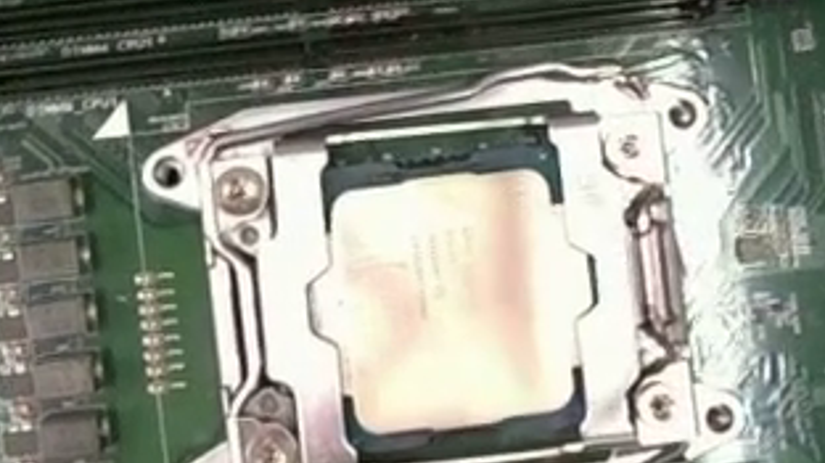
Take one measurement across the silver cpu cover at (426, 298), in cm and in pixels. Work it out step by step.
Physical span ≈ 8.4 cm
Edges: (214, 323), (681, 268)
Apparent span = √((681 - 214)² + (323 - 268)²) = 470 px
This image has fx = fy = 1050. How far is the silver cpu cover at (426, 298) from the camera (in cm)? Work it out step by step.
Distance from the camera = focal length × physical span / apparent span = 1050 × 8.4 / 470 = 18.8 cm
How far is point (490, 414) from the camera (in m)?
0.182
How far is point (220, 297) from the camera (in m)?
0.184
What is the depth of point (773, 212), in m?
0.194
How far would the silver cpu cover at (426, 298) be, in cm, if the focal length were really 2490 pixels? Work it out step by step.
Distance from the camera = focal length × physical span / apparent span = 2490 × 8.4 / 470 = 44.5 cm
